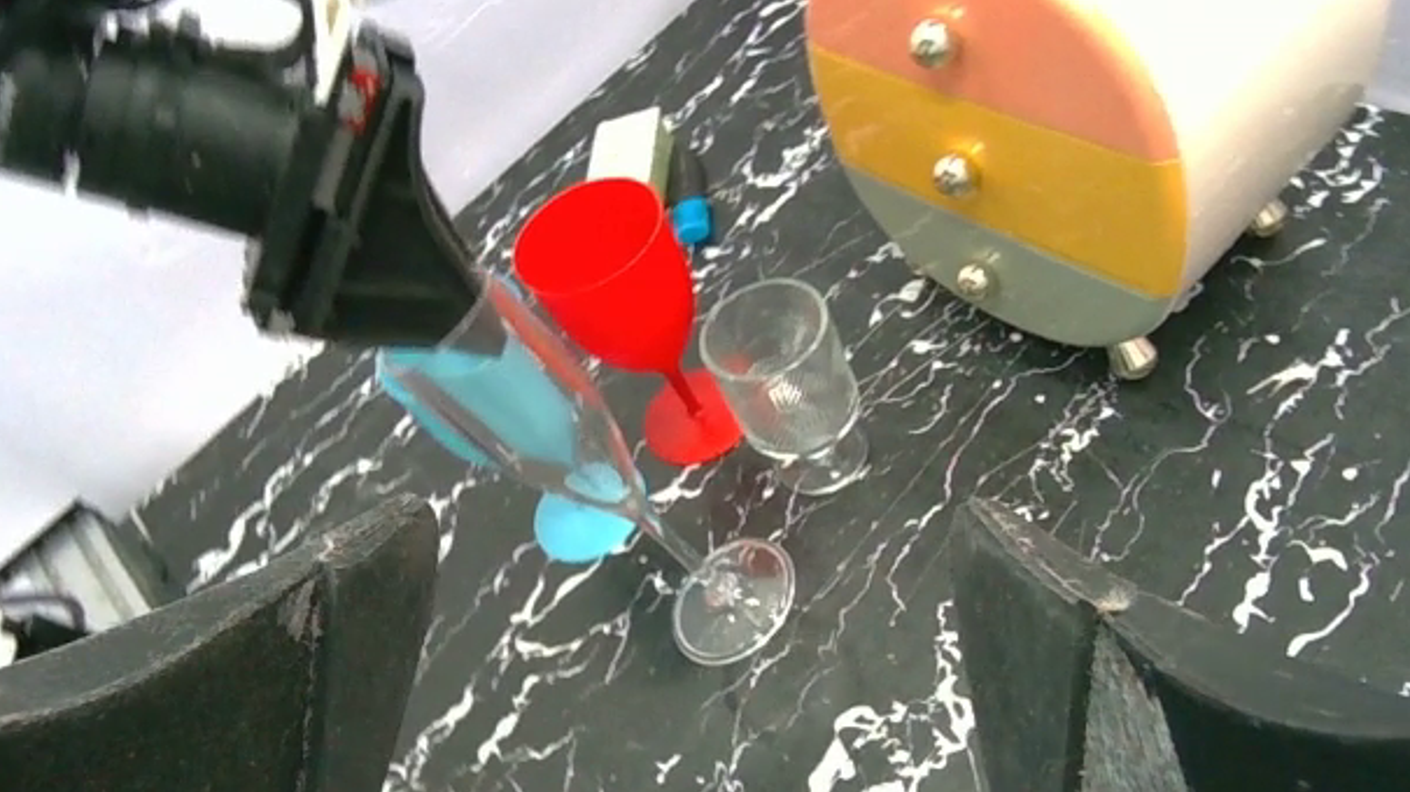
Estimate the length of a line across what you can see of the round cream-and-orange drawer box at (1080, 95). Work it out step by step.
True span ≈ 26.9 cm
Edges: (819, 95), (1362, 95)
Span in pixels = 1362 − 819 = 543 px
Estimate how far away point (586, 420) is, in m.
0.41
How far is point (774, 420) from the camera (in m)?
0.52
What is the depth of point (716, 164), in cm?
80.0
